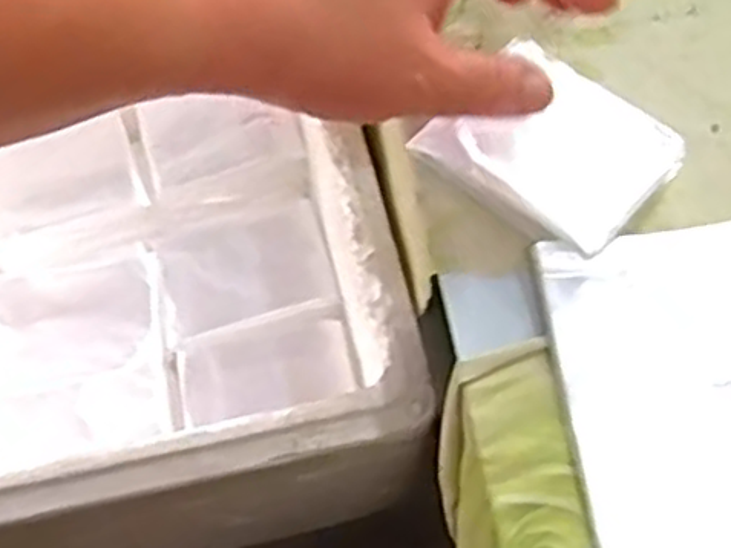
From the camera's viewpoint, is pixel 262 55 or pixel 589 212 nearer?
pixel 262 55

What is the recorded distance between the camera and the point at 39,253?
52.2 cm

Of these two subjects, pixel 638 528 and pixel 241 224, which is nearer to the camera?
pixel 638 528

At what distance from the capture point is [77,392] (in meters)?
0.48

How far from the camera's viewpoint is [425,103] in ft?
1.05

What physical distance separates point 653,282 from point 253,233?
0.24 metres

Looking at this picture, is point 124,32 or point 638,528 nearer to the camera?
point 124,32

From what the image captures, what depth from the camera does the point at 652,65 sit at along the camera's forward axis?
40.2 centimetres

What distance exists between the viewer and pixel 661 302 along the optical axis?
349mm

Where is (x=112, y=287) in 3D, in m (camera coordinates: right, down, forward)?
(-0.130, 0.007, 0.504)

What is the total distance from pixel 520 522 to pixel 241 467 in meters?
0.12

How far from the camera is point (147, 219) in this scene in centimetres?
53.5

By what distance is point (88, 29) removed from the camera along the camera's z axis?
0.28 metres

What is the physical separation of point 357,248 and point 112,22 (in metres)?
0.18

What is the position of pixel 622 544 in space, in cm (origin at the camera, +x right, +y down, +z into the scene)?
(8.6, 9.0, 31.9)

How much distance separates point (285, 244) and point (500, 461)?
21.7 centimetres

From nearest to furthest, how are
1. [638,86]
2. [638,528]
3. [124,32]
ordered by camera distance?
[124,32] → [638,528] → [638,86]

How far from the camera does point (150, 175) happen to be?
1.724 feet

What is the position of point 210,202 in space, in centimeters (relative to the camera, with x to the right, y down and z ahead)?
(-8.6, -4.0, 54.2)

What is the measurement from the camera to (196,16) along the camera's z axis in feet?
0.93

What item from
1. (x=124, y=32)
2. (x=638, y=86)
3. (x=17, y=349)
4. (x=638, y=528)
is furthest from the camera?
(x=17, y=349)

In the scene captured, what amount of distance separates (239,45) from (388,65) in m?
0.05

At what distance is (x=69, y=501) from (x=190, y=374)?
114 mm
